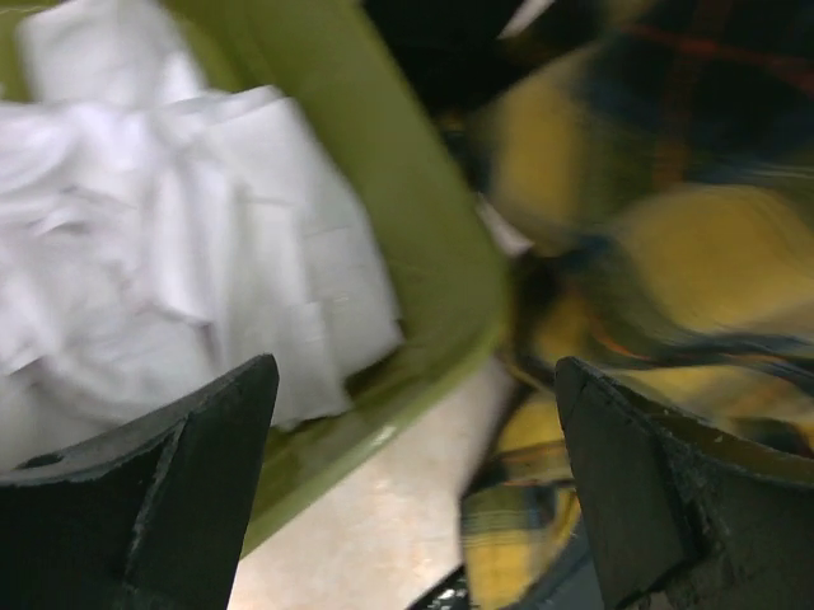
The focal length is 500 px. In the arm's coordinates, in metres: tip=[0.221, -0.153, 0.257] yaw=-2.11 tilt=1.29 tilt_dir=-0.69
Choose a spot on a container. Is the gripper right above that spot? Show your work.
Container: pixel (318, 50)
Spot straight below the gripper: (282, 440)
Error right in the picture ≈ -0.019 m, after correcting for the viewing angle (in raw pixels, the point is right of the landing spot)
Error up in the picture ≈ 0.234 m
Picture right, in the arm's axes = (cos(yaw), sin(yaw)) = (cos(-2.11), sin(-2.11)) = (-0.513, -0.858)
Picture up, in the arm's axes = (-sin(yaw), cos(yaw)) = (0.858, -0.513)
Move = error right × picture right + error up × picture up = -0.019 × (-0.513, -0.858) + 0.234 × (0.858, -0.513) = (0.211, -0.104) m
New position = tip + move = (0.221, -0.153) + (0.211, -0.104) = (0.432, -0.257) m
Length of the move = √(0.211² + (-0.104)²) = 0.235 m
Lined up (within 0.02 m)? 0.235 ≥ 0.02, so no
